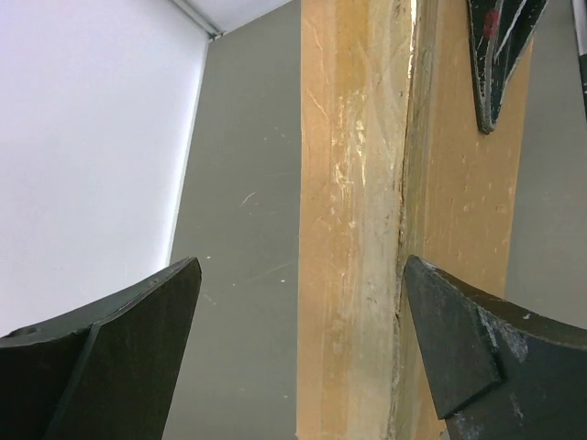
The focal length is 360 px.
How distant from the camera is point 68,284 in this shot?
61.4 centimetres

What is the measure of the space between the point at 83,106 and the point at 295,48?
0.417m

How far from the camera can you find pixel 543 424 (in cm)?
6.7

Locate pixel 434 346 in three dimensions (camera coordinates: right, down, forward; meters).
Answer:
(0.045, 0.041, 0.117)

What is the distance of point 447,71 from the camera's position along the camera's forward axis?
6.68 inches

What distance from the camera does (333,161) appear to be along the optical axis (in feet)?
0.560

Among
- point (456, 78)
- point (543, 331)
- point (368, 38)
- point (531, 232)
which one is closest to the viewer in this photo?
point (543, 331)

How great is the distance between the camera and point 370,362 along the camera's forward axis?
0.519ft

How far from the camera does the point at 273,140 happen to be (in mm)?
670

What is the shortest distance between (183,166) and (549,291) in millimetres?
711

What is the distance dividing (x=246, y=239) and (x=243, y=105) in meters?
0.295

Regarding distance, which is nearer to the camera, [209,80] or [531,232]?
[531,232]

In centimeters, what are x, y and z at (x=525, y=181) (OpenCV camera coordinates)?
(26.7, -4.7, 41.7)

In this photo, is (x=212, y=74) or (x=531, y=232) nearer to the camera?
(x=531, y=232)

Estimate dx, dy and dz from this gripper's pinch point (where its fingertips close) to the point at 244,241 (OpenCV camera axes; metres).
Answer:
(-0.097, 0.018, 0.495)

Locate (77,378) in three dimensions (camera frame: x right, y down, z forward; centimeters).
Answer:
(-4.4, 3.1, 7.1)

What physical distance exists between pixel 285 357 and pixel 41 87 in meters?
0.604

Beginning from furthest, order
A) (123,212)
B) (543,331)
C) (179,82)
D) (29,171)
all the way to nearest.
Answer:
(179,82), (123,212), (29,171), (543,331)

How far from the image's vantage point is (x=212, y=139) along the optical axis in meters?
0.779

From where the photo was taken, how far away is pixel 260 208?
645mm

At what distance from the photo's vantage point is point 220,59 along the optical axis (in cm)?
84.8

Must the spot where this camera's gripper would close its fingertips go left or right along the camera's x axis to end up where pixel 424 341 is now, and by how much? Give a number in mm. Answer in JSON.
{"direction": "right", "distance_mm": 44}

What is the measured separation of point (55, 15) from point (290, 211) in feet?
1.786

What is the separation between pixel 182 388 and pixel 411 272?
2.037ft

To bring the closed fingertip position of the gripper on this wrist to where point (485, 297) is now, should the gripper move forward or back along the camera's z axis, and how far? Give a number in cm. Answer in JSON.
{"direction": "back", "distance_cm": 4.9}

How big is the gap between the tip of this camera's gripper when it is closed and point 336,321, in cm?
4.2

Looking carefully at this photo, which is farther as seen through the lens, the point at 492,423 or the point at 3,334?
the point at 3,334
